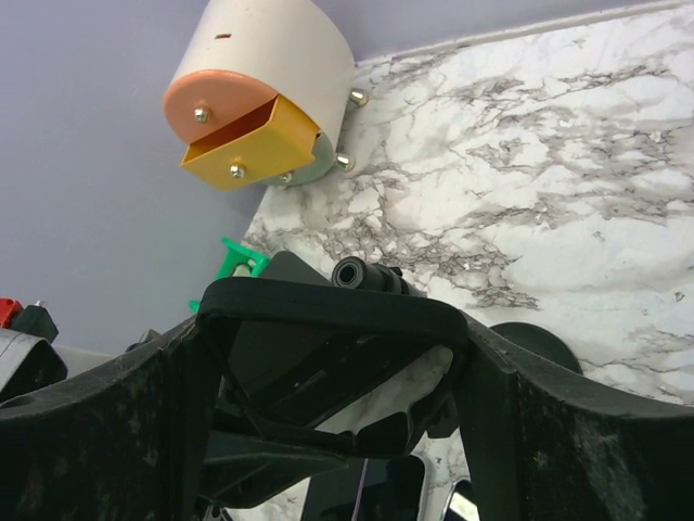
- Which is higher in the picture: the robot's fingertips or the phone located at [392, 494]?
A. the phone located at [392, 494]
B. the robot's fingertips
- B. the robot's fingertips
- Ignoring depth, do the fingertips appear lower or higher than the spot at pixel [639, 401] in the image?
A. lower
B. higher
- B. higher
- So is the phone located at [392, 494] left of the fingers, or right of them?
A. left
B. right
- B. right
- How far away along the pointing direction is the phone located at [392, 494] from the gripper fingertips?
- 1.1 cm
